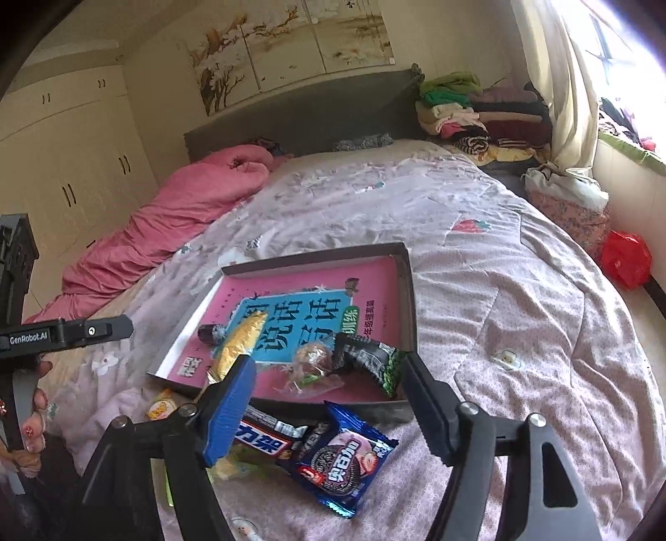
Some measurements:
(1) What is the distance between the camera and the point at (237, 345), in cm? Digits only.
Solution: 26.1
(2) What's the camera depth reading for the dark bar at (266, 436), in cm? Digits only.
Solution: 15.7
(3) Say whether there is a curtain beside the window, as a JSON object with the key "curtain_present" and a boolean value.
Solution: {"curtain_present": true}
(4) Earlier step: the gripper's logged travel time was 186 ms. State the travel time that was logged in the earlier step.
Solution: 186 ms
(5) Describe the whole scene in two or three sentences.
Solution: A bed with a pale patterned cover holds a shallow dark-edged box with a pink inside, with wrapped snacks in and beside it. Black gripper jaws reach in from the bottom of the view. Behind them are a pink blanket, a grey headboard, stacked folded fabrics, white cupboards and a bright window.
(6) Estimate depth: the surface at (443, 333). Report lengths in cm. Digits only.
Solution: 24.0
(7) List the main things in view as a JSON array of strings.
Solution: ["bed", "shallow box", "wrapped snacks", "gripper jaws", "pink blanket", "headboard", "stack of folded fabrics", "curtain", "window", "cupboards", "wall picture", "red plastic bag"]
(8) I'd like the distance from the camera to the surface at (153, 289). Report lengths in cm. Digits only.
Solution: 49.6
